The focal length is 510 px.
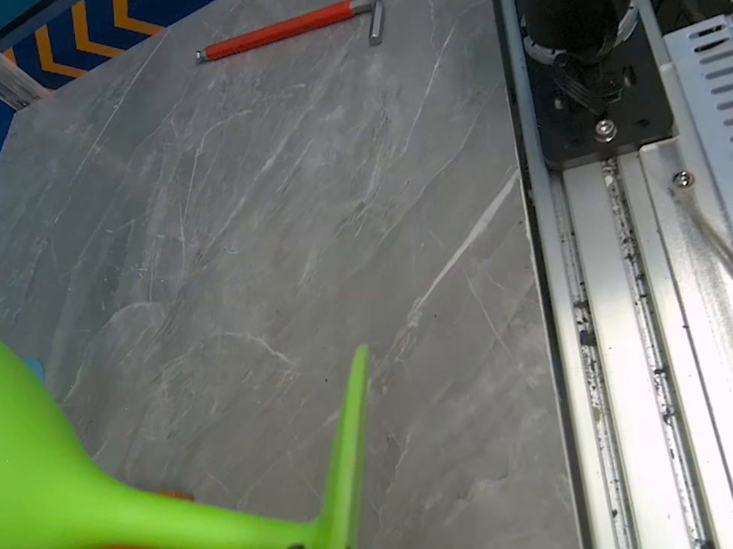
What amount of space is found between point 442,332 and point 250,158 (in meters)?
0.249

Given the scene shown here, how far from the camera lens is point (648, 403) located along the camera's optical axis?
0.888 feet

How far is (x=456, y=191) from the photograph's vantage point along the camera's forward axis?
1.188ft

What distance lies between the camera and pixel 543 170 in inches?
13.52

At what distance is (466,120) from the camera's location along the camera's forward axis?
0.381 metres

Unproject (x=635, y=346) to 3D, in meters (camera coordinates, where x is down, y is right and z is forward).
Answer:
(0.036, 0.140, 0.283)

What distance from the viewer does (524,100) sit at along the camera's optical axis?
36.8 centimetres

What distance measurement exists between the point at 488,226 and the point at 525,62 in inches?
4.94

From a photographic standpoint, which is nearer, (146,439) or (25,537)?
(25,537)

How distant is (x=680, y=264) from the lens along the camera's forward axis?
11.37 inches

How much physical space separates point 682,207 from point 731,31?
0.114 metres

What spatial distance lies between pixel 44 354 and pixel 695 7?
596 mm

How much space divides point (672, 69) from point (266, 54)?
1.171ft

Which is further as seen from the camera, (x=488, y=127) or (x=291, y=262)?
(x=291, y=262)

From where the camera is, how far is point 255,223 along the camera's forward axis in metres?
0.431

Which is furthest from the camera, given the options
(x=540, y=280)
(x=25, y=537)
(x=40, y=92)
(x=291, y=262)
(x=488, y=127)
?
(x=40, y=92)

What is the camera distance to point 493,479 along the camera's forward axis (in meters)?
0.282

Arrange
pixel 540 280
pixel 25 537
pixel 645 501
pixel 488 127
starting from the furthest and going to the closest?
pixel 488 127 > pixel 540 280 > pixel 645 501 > pixel 25 537

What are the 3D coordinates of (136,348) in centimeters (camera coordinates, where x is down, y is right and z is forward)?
(6.1, -20.7, 43.3)

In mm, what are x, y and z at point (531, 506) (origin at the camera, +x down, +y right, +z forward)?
(112, 84, 270)

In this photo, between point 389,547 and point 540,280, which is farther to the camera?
point 540,280

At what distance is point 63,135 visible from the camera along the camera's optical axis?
642 mm

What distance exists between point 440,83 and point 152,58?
40.6 centimetres
